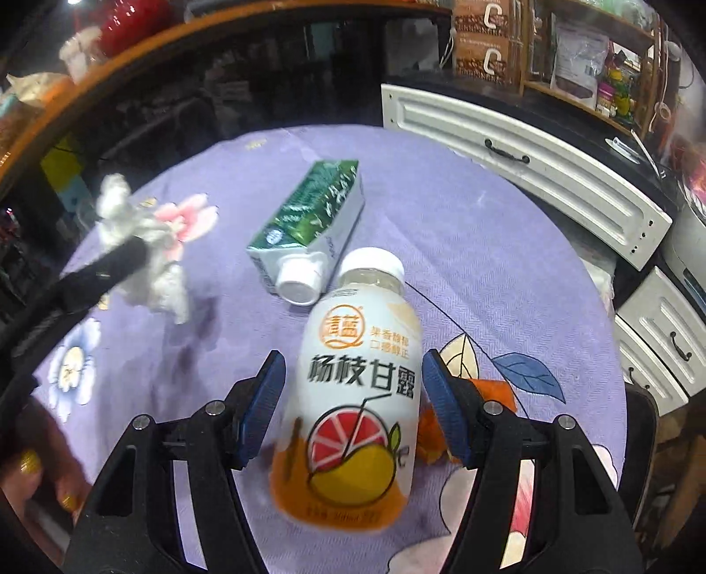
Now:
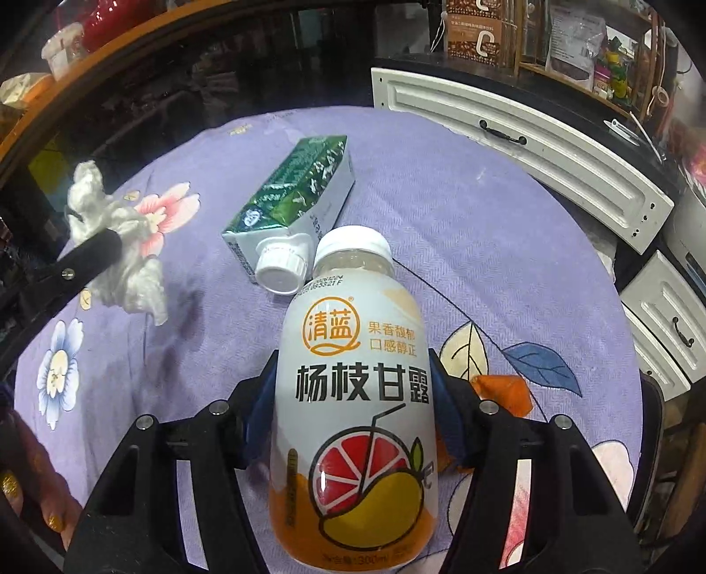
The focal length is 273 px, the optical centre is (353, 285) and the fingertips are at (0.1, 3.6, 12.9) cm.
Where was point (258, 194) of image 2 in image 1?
[279, 214]
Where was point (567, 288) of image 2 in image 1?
[554, 303]
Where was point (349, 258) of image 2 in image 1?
[366, 276]
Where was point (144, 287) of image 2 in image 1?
[168, 289]
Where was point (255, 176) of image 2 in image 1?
[272, 193]
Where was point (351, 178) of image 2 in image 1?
[361, 199]
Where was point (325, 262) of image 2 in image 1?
[345, 278]
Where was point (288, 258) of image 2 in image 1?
[306, 273]
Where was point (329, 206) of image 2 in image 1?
[342, 227]
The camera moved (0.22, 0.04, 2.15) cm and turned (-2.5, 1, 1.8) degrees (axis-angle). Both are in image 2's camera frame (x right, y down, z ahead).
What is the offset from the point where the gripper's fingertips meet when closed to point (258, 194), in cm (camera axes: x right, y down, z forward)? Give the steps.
Match in image 1: (279, 214)
Lens distortion: too large to triangulate
Depth by eye ≈ 15.3 cm
Right of the camera ≈ -5.8 cm
Down from the camera ≈ -5.6 cm
Offset = (right, down, depth) − fingertips = (-5.8, -5.6, 15.3) − (0.1, 3.6, 12.9) = (-5.9, -9.2, 2.4) cm
Is that point where the fingertips would close? no
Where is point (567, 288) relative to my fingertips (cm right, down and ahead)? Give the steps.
Match in image 1: (554, 303)
Lens distortion: too large to triangulate
Depth by eye ≈ 14.8 cm
Right of the camera ≈ 15.1 cm
Down from the camera ≈ 0.2 cm
Offset = (right, down, depth) − fingertips = (15.1, 0.2, 14.8) − (0.1, 3.6, 12.9) = (15.0, -3.4, 1.9) cm
Is that point where the fingertips would close? no
